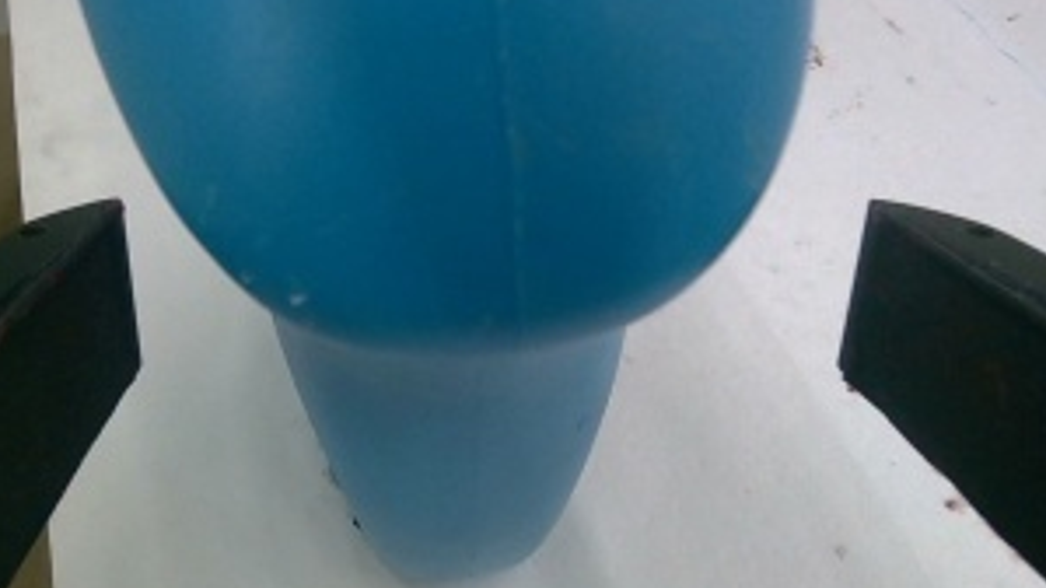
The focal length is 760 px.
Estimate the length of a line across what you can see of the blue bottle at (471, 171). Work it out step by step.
True size ≈ 3.7 cm
Endpoints: (155, 171), (767, 171)
Size in the image = 767 − 155 = 612 px
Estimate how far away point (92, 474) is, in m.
0.183
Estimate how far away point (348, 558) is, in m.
0.171
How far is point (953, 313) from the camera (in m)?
0.075
